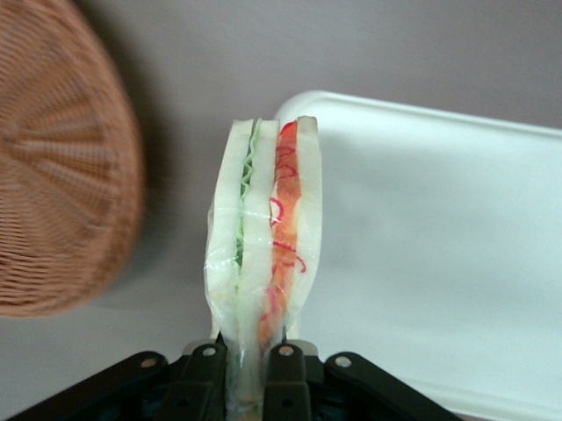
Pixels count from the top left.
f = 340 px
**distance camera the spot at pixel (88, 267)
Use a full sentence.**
The estimated depth of the spot at pixel (88, 267) from the camera is 285mm.

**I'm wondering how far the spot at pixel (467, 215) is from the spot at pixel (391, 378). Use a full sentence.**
As the crow flies, the spot at pixel (391, 378) to the spot at pixel (467, 215) is 206mm.

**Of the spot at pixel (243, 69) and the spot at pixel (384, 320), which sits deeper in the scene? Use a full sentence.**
As for the spot at pixel (243, 69) and the spot at pixel (384, 320), the farther away is the spot at pixel (384, 320).

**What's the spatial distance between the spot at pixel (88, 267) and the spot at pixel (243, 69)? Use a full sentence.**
The estimated distance from the spot at pixel (243, 69) to the spot at pixel (88, 267) is 206mm.

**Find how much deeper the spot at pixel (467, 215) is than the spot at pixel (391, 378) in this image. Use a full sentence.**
The spot at pixel (467, 215) sits deeper in the scene than the spot at pixel (391, 378), by 166mm.

